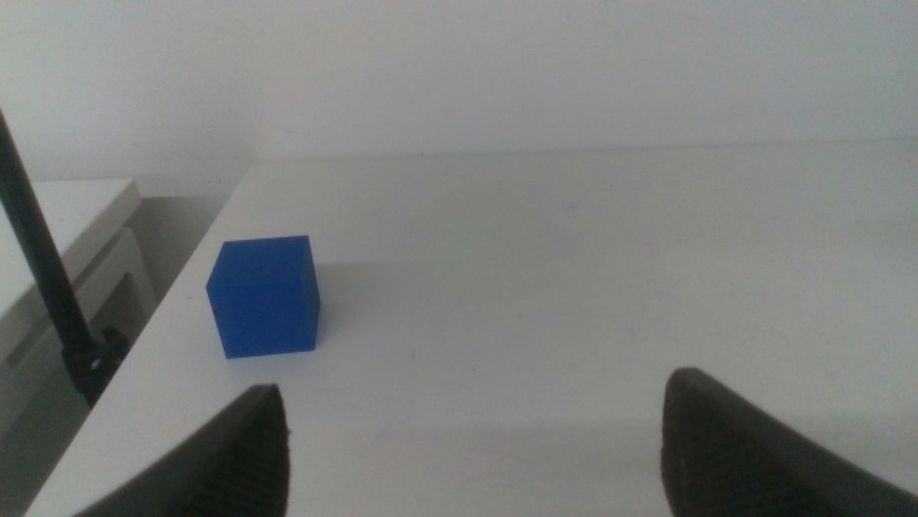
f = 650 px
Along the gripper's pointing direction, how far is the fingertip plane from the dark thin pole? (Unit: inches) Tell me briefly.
Close to 12.4 inches.
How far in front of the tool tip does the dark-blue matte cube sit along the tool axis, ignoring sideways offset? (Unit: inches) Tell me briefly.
About 9.1 inches, forward only.
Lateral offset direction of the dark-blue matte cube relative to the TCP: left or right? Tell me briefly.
Left, no doubt.
